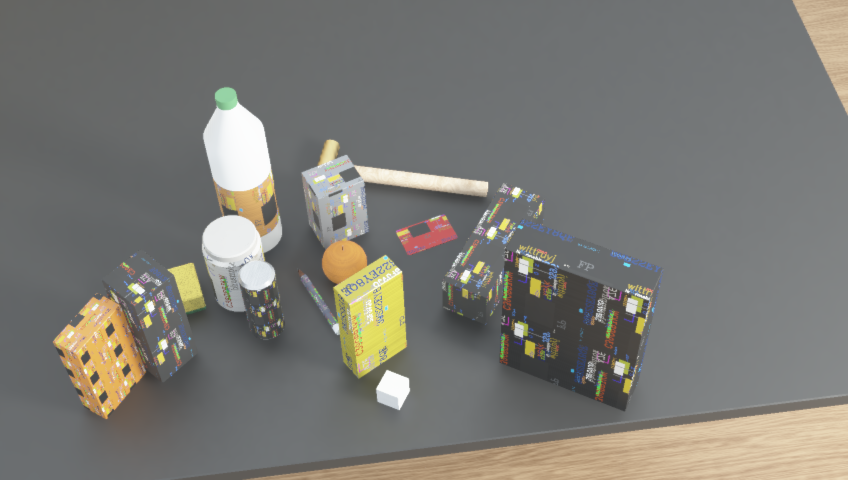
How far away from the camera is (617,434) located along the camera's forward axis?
2.655 m

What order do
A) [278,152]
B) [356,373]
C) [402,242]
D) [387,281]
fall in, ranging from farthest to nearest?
1. [278,152]
2. [402,242]
3. [356,373]
4. [387,281]

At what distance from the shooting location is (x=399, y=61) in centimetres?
216.1

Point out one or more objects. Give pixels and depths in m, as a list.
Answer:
- box (100,355): 1.634 m
- cube (392,390): 1.695 m

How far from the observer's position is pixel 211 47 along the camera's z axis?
2.195 m

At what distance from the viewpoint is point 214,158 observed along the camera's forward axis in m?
1.730

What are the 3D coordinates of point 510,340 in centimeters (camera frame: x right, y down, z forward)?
(12.3, 14.3, 170.2)

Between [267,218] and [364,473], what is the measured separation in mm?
944

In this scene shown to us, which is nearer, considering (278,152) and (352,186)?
(352,186)

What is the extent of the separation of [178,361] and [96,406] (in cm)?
13.2

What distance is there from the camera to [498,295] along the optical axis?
1.811 meters

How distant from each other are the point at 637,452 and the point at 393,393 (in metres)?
1.094

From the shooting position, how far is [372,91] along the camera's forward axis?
2.115 meters

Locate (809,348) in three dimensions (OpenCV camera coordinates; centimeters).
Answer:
(56.8, 16.0, 176.4)

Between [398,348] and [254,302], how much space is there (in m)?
0.223

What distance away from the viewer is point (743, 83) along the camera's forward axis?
2.107 m

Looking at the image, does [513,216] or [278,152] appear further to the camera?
[278,152]

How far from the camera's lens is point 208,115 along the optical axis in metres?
2.087
